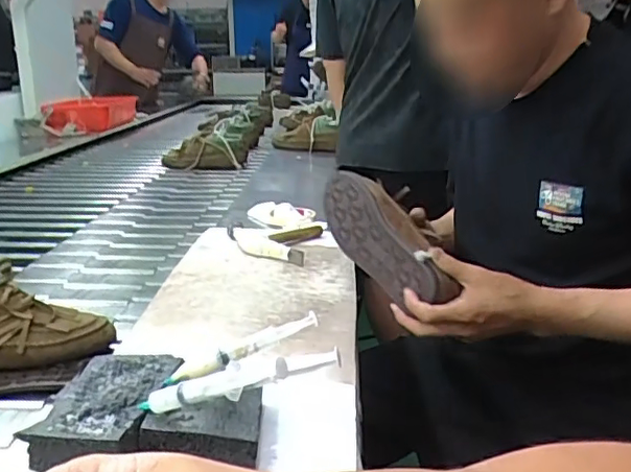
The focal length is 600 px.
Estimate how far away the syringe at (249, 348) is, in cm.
52.5
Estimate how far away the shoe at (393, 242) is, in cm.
77.2
